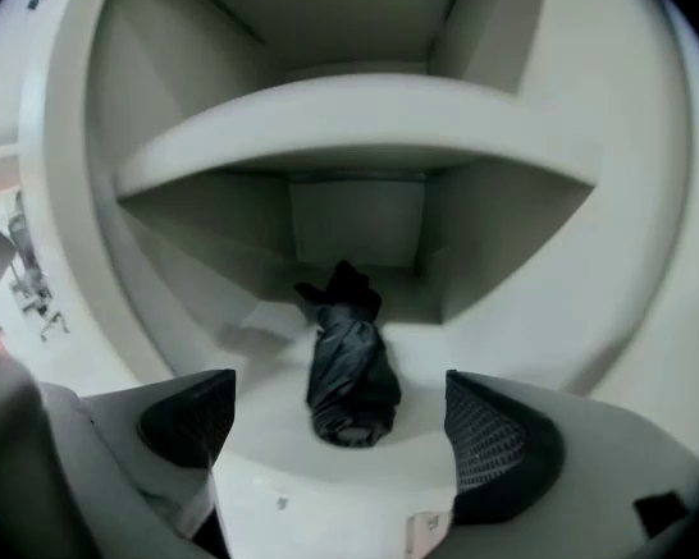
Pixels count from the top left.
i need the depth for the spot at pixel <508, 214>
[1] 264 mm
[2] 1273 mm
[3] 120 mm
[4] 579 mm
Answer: [3] 120 mm
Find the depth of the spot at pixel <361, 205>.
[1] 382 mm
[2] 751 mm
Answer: [1] 382 mm
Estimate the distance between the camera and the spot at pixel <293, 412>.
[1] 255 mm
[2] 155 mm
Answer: [2] 155 mm
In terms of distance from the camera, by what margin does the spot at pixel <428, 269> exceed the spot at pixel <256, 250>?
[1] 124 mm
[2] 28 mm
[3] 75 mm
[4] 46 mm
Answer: [4] 46 mm
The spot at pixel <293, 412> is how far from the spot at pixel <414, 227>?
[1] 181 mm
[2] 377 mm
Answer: [2] 377 mm
